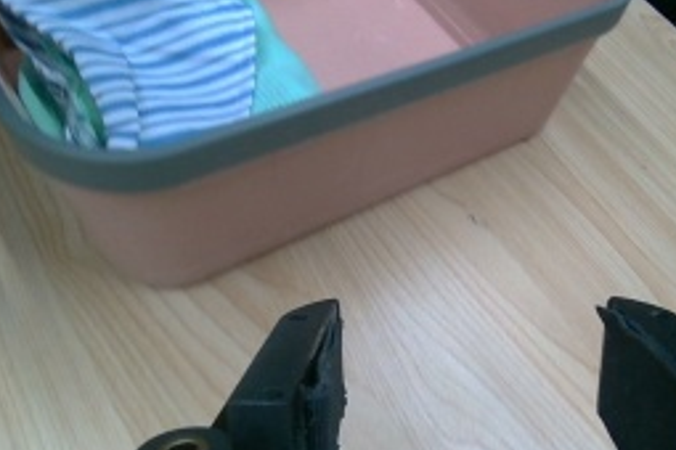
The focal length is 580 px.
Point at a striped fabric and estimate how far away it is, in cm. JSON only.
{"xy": [141, 48], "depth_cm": 27.0}
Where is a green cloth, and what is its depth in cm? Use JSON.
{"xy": [284, 80], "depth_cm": 27.4}
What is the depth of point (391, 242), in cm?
27.8
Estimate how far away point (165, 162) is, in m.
0.169
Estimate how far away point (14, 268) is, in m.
0.235
